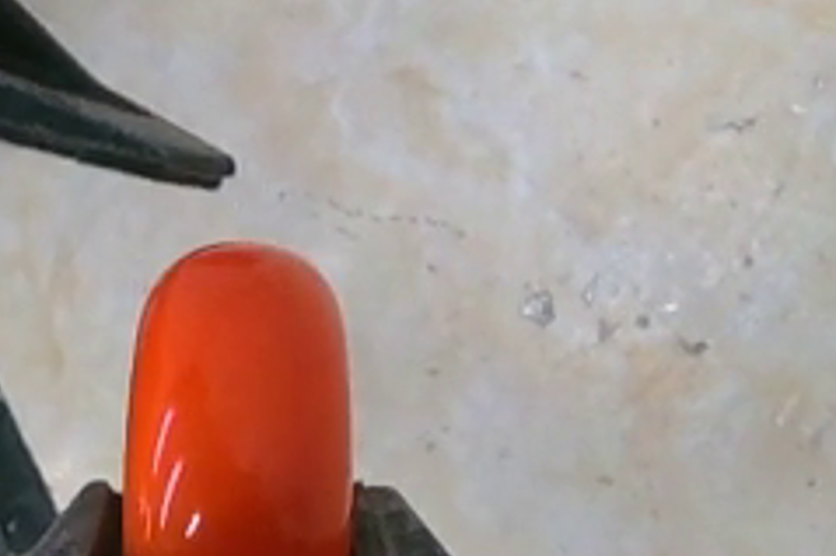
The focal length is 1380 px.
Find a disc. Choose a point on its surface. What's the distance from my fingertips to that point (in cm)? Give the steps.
Where the fingertips would meet: pixel (255, 512), depth ≈ 14.9 cm
Disc: pixel (239, 421), depth ≈ 11.4 cm
Forward = object depth - fingertip depth = 11.4 - 14.9 = -3.5 cm
Right of the fingertips ≈ 0.0 cm
Down from the fingertips ≈ -1.2 cm
Total distance = √(forward² + right² + down²) = √((-3.5)² + 0.0² + (-1.2)²) = 3.7 cm
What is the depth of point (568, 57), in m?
0.36
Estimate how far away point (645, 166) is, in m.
0.34
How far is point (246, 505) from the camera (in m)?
0.11
